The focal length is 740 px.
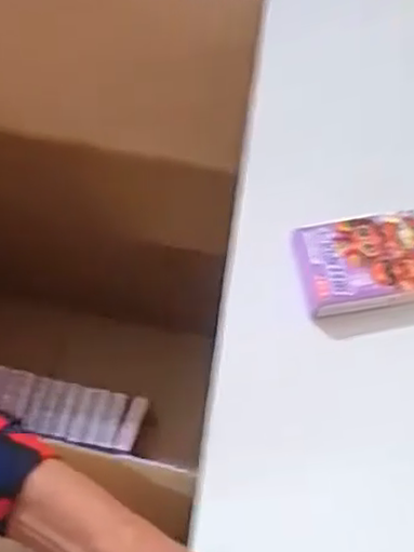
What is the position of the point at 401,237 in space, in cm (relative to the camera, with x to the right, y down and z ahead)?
(14.0, -2.7, 55.3)

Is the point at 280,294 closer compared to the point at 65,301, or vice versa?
the point at 280,294

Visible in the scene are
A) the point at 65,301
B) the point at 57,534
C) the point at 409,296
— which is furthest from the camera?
the point at 65,301

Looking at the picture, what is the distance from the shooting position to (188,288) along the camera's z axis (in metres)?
1.08

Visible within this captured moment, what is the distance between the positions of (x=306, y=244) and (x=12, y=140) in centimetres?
41.5

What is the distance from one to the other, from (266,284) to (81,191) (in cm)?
23.9

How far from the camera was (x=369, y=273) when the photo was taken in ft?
1.77

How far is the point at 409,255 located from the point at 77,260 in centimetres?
61.4

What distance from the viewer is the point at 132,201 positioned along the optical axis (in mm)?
868

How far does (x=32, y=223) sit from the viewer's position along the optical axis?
0.93 metres

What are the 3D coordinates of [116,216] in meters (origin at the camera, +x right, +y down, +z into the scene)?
(-0.110, -0.070, 0.897)

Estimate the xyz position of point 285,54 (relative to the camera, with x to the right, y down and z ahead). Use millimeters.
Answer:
(78, -222, 785)

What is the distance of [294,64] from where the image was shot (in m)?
0.79

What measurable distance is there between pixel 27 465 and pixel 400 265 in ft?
1.03

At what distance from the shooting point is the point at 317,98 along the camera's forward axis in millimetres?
804

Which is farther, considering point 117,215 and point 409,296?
point 117,215

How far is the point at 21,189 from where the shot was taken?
87.9 centimetres

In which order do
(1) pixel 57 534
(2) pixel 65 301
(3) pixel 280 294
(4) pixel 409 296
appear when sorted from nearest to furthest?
(1) pixel 57 534, (4) pixel 409 296, (3) pixel 280 294, (2) pixel 65 301

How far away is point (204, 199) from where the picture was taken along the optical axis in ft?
2.76

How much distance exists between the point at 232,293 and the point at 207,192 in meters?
0.12

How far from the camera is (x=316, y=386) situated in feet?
2.69

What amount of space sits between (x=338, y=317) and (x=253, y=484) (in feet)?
1.18
